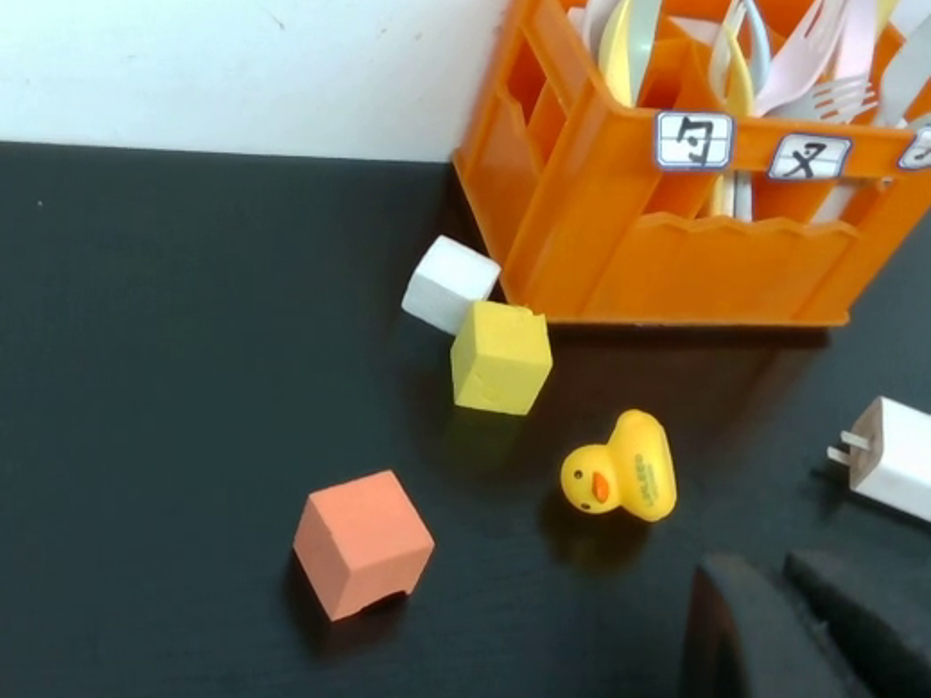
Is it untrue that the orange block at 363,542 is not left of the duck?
yes
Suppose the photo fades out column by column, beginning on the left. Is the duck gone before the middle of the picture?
no
